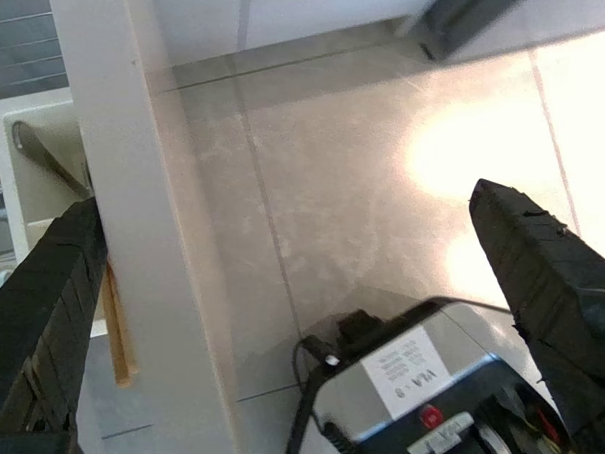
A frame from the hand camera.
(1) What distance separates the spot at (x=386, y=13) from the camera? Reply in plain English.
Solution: Close to 78.3cm.
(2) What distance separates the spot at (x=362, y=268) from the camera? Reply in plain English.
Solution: Close to 91.2cm.
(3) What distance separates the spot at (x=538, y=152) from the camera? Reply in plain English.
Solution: Close to 97.2cm.
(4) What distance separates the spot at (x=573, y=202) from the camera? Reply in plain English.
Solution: Close to 98.3cm.
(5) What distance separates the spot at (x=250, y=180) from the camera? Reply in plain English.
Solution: Close to 87.3cm.
